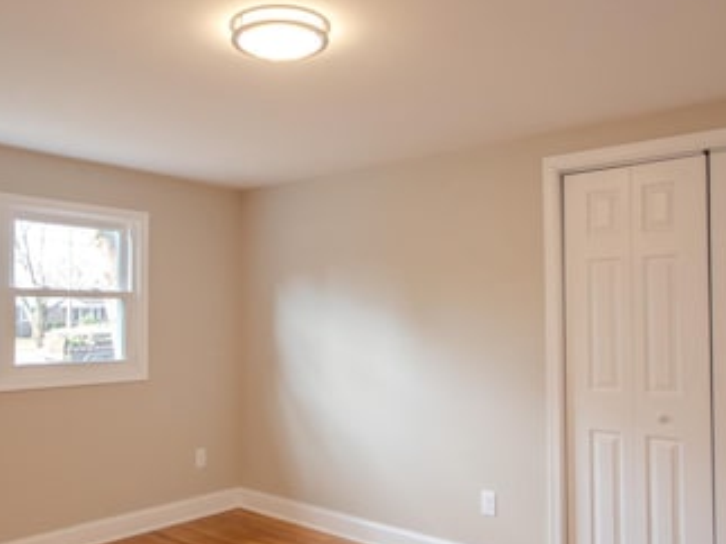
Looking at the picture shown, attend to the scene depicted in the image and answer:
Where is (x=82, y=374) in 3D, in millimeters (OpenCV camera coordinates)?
(-1788, 649, 4098)

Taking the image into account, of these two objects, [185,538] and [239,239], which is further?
[239,239]

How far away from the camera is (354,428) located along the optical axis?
4.40 metres

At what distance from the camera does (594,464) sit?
3.47 m

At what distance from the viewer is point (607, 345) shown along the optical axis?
11.3 feet

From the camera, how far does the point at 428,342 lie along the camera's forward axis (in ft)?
13.3

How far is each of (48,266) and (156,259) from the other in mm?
746

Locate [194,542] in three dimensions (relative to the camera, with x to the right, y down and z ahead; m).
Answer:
(-1.08, 1.73, 4.17)

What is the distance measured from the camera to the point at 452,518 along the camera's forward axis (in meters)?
3.90

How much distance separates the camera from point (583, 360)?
3.52m

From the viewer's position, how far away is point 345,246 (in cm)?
452

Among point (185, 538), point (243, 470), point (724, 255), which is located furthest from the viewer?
point (243, 470)

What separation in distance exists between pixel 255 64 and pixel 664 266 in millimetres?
2147

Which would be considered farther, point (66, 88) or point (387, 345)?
point (387, 345)

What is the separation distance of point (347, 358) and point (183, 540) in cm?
158

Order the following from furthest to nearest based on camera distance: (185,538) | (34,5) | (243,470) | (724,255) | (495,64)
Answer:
(243,470)
(185,538)
(724,255)
(495,64)
(34,5)

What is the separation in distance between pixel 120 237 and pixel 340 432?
2.00 metres

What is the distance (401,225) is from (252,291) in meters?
1.46

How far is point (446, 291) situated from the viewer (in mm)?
3996

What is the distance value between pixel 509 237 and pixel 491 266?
193mm

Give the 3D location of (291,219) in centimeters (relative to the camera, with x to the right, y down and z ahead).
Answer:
(-54, -38, 485)

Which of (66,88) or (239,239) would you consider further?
(239,239)

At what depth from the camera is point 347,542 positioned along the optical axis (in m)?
4.27
